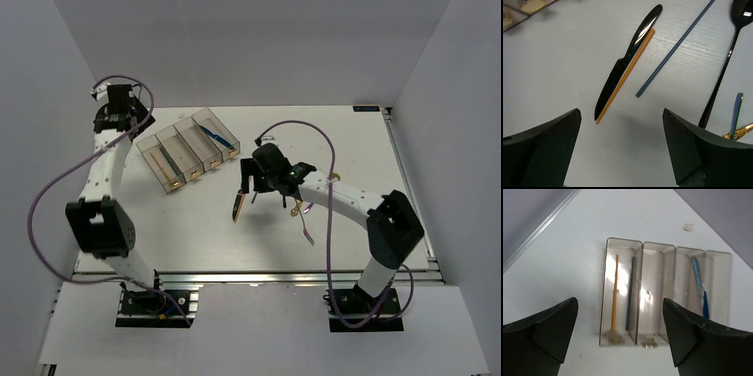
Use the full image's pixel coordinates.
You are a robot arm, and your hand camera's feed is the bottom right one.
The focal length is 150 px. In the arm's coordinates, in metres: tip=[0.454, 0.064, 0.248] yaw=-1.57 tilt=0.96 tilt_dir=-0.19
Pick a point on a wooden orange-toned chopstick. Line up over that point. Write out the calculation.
Wooden orange-toned chopstick: pixel (615, 290)
Where the gripper would land: (599, 295)
Gap right in the picture ≈ 0.039 m
Gap up in the picture ≈ 0.012 m
Picture right, in the arm's axes = (cos(yaw), sin(yaw)) = (cos(-1.57), sin(-1.57)) = (0.001, -1.000)
Picture up, in the arm's axes = (-sin(yaw), cos(yaw)) = (1.000, 0.001)
Move = gap right * picture right + gap up * picture up = 0.039 * (0.001, -1.000) + 0.012 * (1.000, 0.001) = (0.012, -0.039) m
New position = tip + move = (0.454, 0.064) + (0.012, -0.039) = (0.466, 0.025) m
Length of the move = sqrt(0.012^2 + (-0.039)^2) = 0.041 m
Lined up to begin with (within 0.02 m)? 0.041 >= 0.02, so no
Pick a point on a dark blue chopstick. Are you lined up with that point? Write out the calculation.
Dark blue chopstick: pixel (630, 292)
Where the gripper would land: (599, 295)
Gap right in the picture ≈ 0.078 m
Gap up in the picture ≈ 0.008 m
Picture right, in the arm's axes = (cos(yaw), sin(yaw)) = (cos(-1.57), sin(-1.57)) = (0.001, -1.000)
Picture up, in the arm's axes = (-sin(yaw), cos(yaw)) = (1.000, 0.001)
Move = gap right * picture right + gap up * picture up = 0.078 * (0.001, -1.000) + 0.008 * (1.000, 0.001) = (0.008, -0.078) m
New position = tip + move = (0.454, 0.064) + (0.008, -0.078) = (0.462, -0.014) m
Length of the move = sqrt(0.008^2 + (-0.078)^2) = 0.078 m
Lined up (within 0.02 m)? 0.078 >= 0.02, so no
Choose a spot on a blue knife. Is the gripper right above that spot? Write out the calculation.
Blue knife: pixel (699, 286)
Where the gripper would land: (599, 295)
Gap right in the picture ≈ 0.273 m
Gap up in the picture ≈ 0.022 m
Picture right, in the arm's axes = (cos(yaw), sin(yaw)) = (cos(-1.57), sin(-1.57)) = (0.001, -1.000)
Picture up, in the arm's axes = (-sin(yaw), cos(yaw)) = (1.000, 0.001)
Move = gap right * picture right + gap up * picture up = 0.273 * (0.001, -1.000) + 0.022 * (1.000, 0.001) = (0.022, -0.273) m
New position = tip + move = (0.454, 0.064) + (0.022, -0.273) = (0.476, -0.209) m
Length of the move = sqrt(0.022^2 + (-0.273)^2) = 0.274 m
Lined up (within 0.02 m)? 0.274 >= 0.02, so no
